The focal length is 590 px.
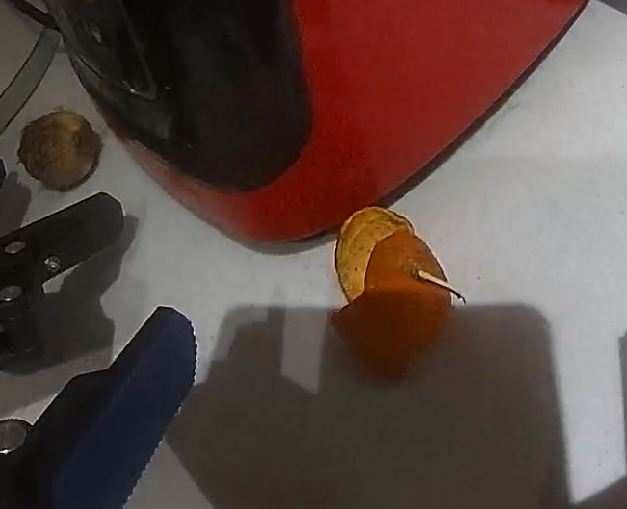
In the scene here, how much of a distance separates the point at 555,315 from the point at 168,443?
11.7 cm

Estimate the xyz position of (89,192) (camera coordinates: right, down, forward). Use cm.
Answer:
(-9.5, -2.2, 23.8)

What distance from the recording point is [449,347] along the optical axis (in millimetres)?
152

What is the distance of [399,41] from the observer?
145 mm

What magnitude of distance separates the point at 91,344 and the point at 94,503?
124 millimetres

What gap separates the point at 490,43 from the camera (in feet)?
0.541

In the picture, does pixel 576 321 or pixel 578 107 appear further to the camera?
pixel 578 107

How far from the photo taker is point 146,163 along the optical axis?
0.678 feet

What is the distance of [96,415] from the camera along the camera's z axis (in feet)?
0.288

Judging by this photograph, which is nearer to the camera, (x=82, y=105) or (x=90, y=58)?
(x=90, y=58)

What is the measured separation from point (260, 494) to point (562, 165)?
0.128 meters

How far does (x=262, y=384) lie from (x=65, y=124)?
141mm

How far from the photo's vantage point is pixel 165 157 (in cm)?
17.4

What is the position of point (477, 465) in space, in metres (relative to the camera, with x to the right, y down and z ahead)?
(0.037, 0.053, 0.135)

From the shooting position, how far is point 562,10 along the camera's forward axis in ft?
0.582

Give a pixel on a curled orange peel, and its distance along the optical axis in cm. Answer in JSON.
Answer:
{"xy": [391, 296], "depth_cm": 14.0}

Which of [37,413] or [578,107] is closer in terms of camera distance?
[578,107]

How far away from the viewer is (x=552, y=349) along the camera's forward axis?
0.141m
